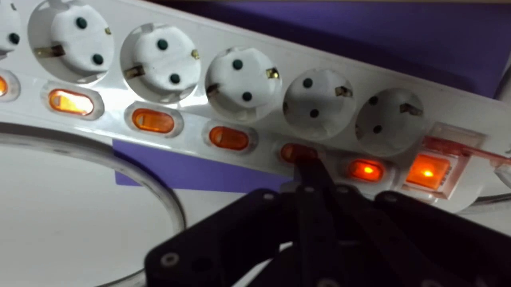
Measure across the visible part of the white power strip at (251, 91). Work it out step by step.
True span ≈ 7.2 cm
Opposite edges: (236, 164), (263, 35)
Span in pixels = √((263 − 236)² + (164 − 35)²) = 132 px
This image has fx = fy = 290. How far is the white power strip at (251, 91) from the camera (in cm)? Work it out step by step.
Depth = focal length × true span ÷ span in pixels = 290 × 7.2 ÷ 132 = 15.8 cm
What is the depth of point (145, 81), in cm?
16.0
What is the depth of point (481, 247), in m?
0.094
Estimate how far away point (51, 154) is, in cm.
19.8
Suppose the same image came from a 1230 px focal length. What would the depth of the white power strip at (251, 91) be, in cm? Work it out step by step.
Depth = focal length × true span ÷ span in pixels = 1230 × 7.2 ÷ 132 = 67.1 cm
